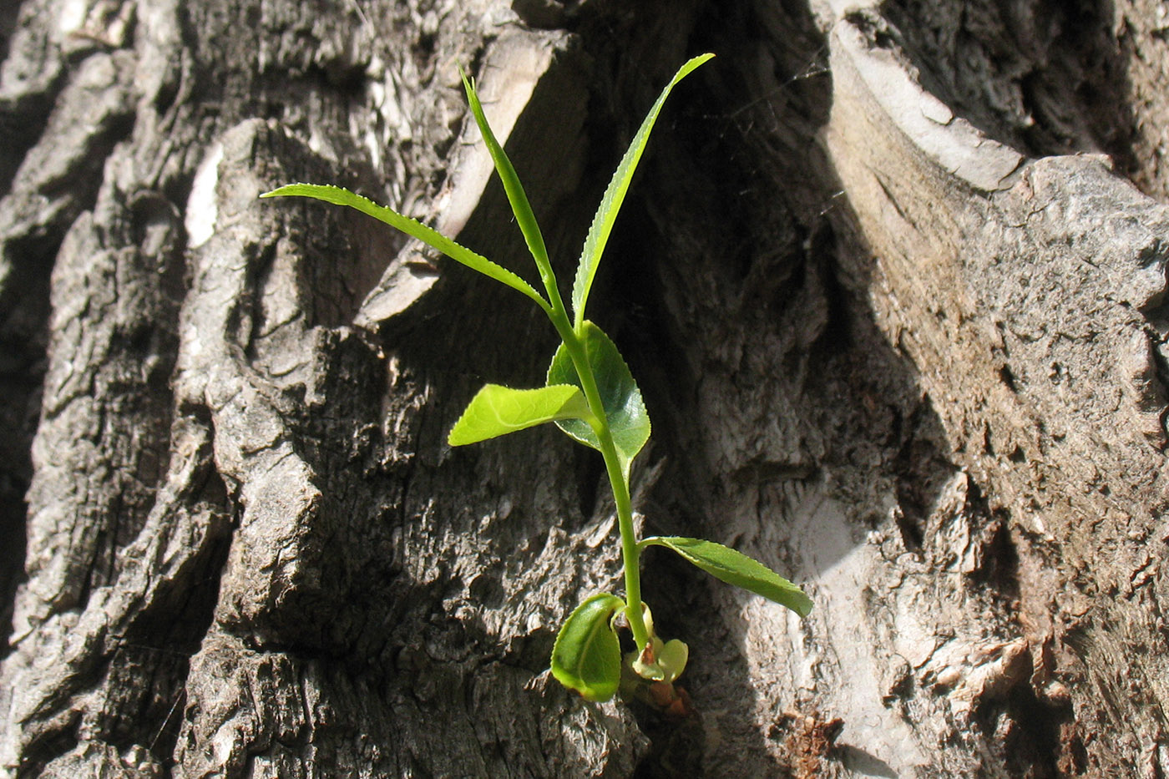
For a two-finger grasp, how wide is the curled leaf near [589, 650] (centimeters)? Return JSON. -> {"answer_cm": 1.1}
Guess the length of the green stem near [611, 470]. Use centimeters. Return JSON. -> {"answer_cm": 5.9}
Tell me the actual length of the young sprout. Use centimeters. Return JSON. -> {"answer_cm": 10.3}
